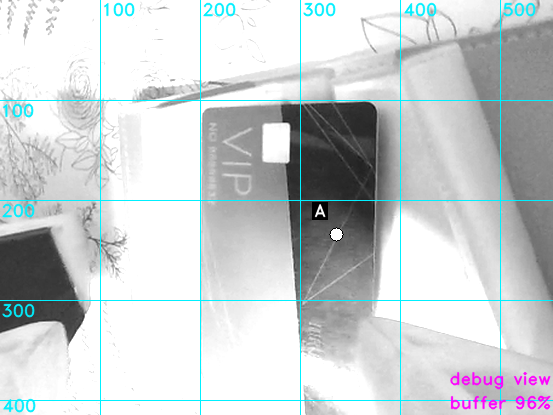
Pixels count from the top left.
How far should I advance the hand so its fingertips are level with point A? 33 mm.
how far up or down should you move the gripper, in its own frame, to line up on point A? 3 mm up.
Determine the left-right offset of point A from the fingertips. 33 mm to the right.
